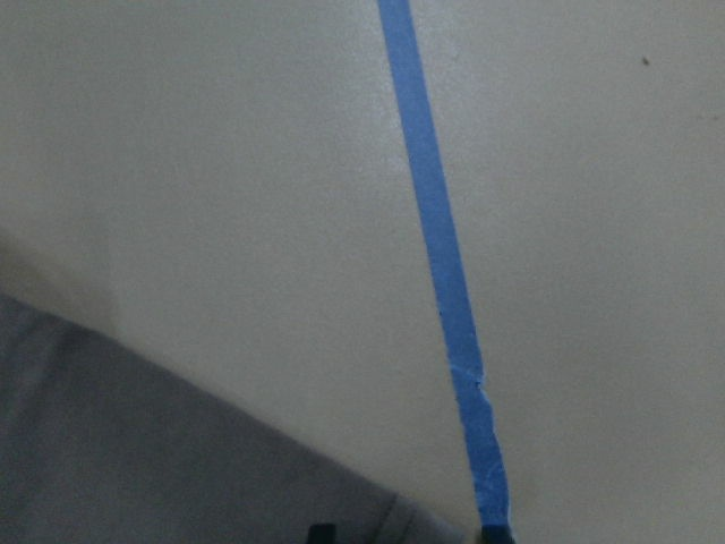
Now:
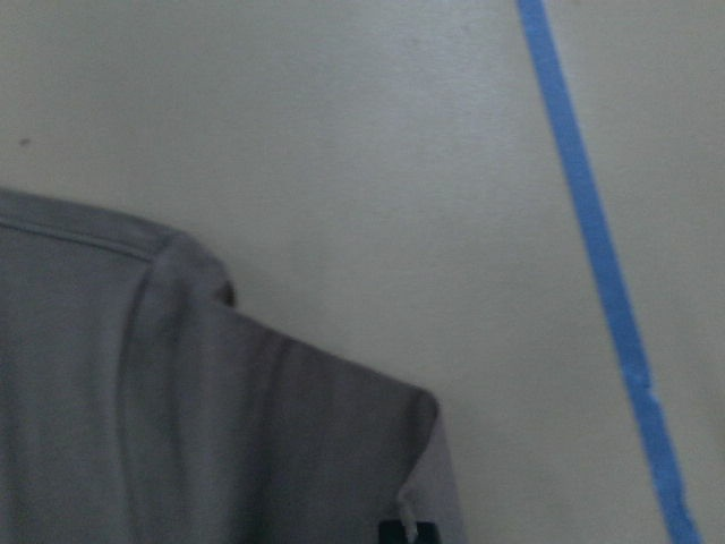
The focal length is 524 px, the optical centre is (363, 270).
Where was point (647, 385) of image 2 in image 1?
[478, 383]
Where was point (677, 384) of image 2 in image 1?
[512, 383]
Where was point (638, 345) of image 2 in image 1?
[472, 336]
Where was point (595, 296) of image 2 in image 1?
[428, 278]
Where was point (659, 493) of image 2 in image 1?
[482, 507]
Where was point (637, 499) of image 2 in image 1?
[456, 513]
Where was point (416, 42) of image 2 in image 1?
out of view
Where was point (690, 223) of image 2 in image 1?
[542, 199]
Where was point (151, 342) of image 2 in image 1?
out of view
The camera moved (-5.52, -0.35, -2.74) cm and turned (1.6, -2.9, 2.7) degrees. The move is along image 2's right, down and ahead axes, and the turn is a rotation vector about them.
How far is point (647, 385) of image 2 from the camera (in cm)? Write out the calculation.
Same point in image 1: (478, 383)
Lens distortion: small
Without the rotation = (478, 383) rotated by (-1.6, 2.9, -2.7) degrees = (513, 394)
Shift in x = 513 − 647 = -134 px
Pixels from centre = 513 − 363 = 150 px
Depth = (focal length × move right − pixels from centre × move ahead) ÷ shift = (524 × (-5.52) − 150 × (-2.74)) ÷ (-134) = (-2892.48 − (-411)) ÷ (-134) = -2481.48 ÷ (-134) = 18.5 cm
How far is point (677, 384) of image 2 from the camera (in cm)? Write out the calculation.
Same point in image 1: (512, 383)
Lens distortion: small
Without the rotation = (512, 383) rotated by (-1.6, 2.9, -2.7) degrees = (548, 392)
Shift in x = 548 − 677 = -129 px
Pixels from centre = 548 − 363 = 185 px
Depth = (focal length × move right − pixels from centre × move ahead) ÷ shift = (524 × (-5.52) − 185 × (-2.74)) ÷ (-129) = (-2892.48 − (-506.9)) ÷ (-129) = -2385.58 ÷ (-129) = 18.5 cm
